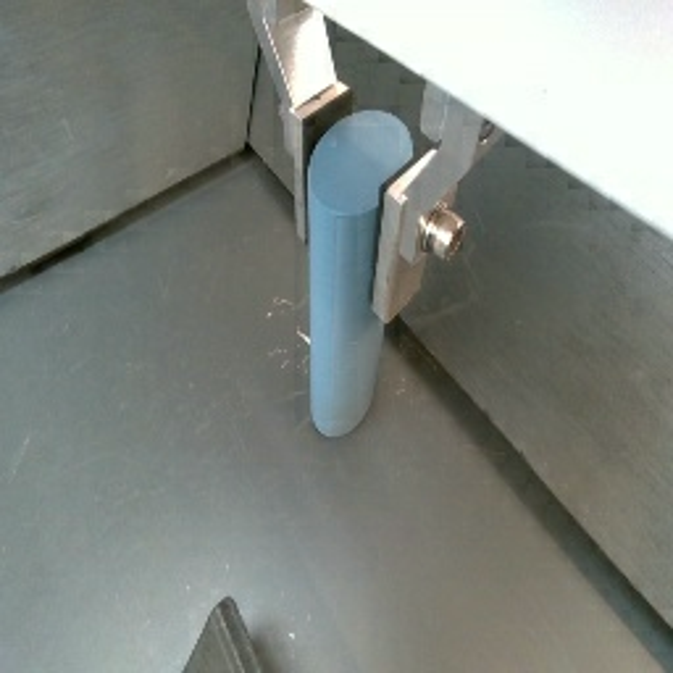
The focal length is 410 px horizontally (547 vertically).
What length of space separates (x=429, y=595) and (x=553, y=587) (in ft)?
0.16

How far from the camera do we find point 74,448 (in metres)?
0.19

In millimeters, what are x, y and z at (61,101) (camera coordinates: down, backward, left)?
(-108, -246, 161)

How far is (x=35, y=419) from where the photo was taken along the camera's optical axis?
201mm

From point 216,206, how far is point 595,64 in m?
0.25

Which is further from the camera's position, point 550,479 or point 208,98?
point 208,98

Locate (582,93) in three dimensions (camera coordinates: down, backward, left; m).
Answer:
(-0.028, -0.062, -0.039)

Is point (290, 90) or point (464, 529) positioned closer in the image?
point (290, 90)

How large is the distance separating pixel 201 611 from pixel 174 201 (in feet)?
0.66

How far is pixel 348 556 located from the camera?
168 mm

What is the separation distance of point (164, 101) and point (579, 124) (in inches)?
10.70

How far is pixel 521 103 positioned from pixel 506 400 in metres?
0.13

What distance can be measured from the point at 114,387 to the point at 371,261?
150mm

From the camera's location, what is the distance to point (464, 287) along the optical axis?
0.19m

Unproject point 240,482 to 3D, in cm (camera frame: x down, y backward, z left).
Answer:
(4.8, -18.4, 3.9)

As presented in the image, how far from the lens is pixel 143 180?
0.27 metres

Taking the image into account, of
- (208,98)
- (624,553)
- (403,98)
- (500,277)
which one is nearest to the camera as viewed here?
(624,553)

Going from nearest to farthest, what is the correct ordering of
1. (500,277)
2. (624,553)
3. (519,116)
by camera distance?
(519,116), (624,553), (500,277)

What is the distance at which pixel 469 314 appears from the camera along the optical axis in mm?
192

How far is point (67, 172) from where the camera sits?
25.0 cm

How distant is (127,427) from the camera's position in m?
0.20

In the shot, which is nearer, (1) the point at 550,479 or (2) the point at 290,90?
(2) the point at 290,90

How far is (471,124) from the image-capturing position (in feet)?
0.31
